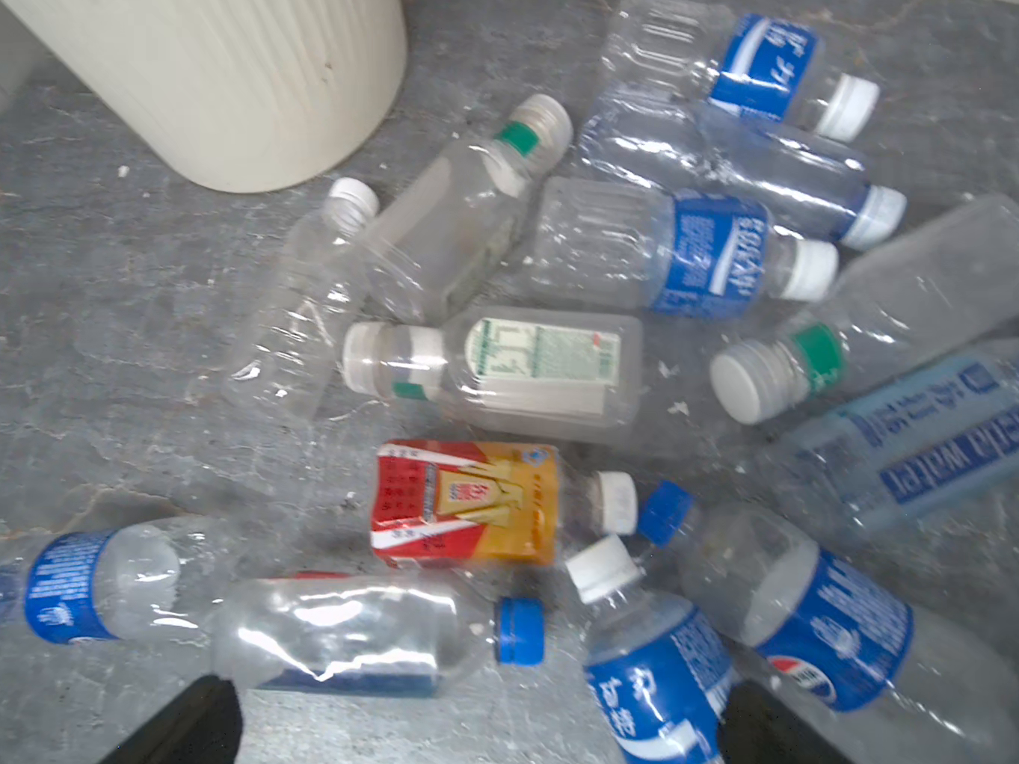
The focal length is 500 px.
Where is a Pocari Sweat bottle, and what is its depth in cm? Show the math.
Pixel: (752, 63)
Edges: (609, 30), (877, 97)
Span in the image = √((877 - 609)² + (97 - 30)²) = 276 px
Actual span ≈ 16.2 cm
Depth = focal length · actual span / span in the image = 500 · 16.2 / 276 = 29.3 cm
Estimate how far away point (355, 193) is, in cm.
33.3
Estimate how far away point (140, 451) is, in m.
0.33
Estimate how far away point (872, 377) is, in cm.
25.5
